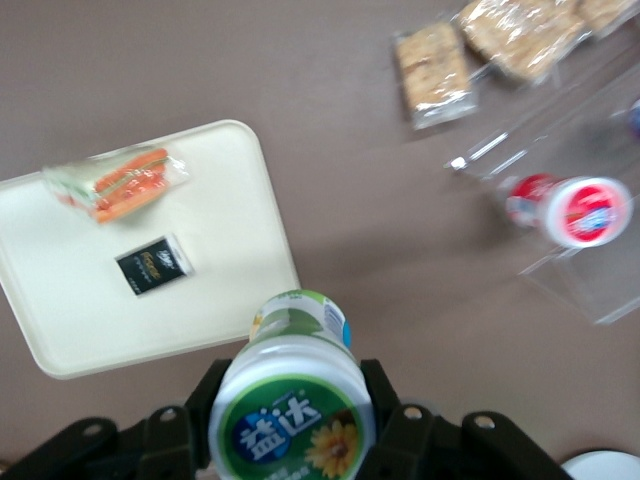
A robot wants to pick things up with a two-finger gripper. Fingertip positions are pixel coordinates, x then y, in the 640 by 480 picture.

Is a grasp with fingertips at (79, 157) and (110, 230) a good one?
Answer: Yes

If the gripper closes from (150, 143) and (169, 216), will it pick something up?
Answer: No

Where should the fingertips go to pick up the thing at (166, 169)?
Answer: [[92, 154], [116, 229]]

